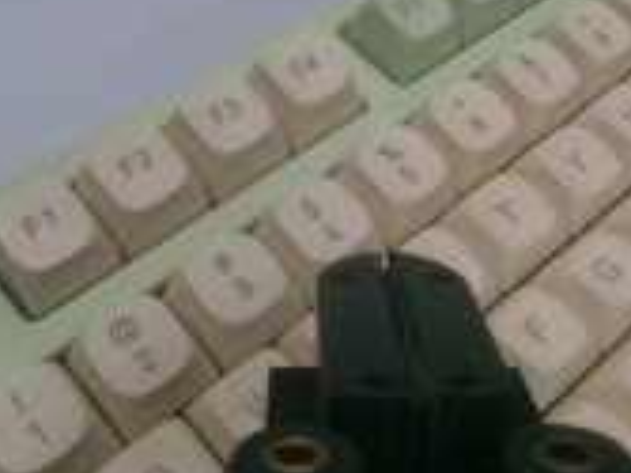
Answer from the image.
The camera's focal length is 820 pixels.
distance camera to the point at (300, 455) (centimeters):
7
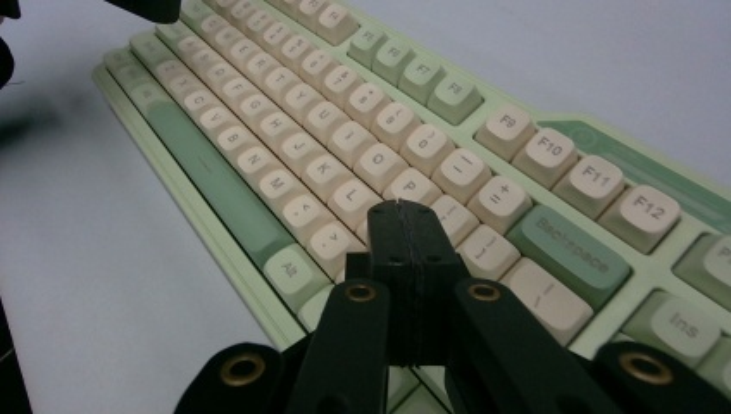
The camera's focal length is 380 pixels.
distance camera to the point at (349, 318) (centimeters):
6
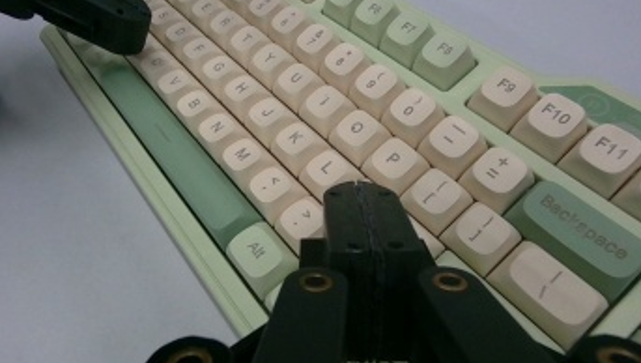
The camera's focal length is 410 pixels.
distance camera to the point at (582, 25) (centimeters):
20
